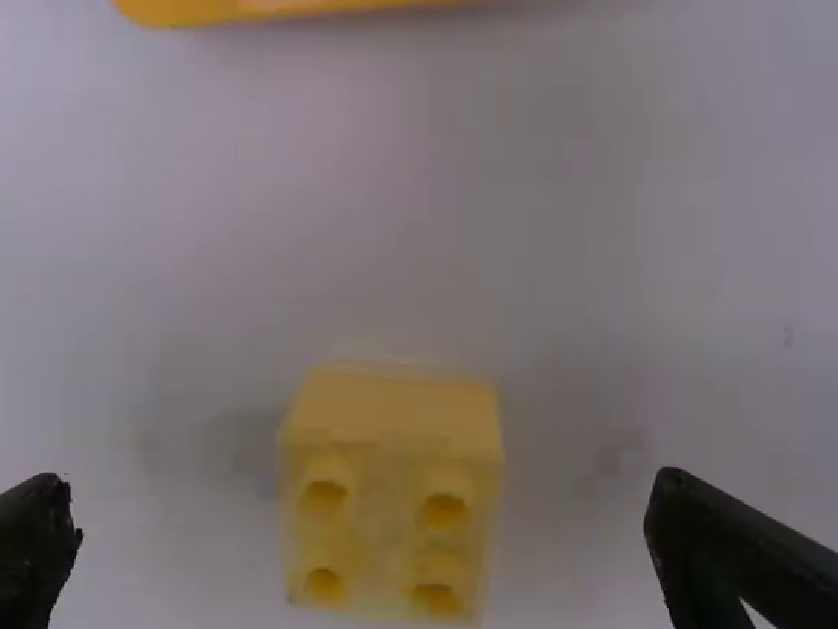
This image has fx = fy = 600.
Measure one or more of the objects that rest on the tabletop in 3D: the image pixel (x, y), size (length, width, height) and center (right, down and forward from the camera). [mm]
yellow toy block: [389, 481], [31, 30, 23], [-5, 27, 96] mm

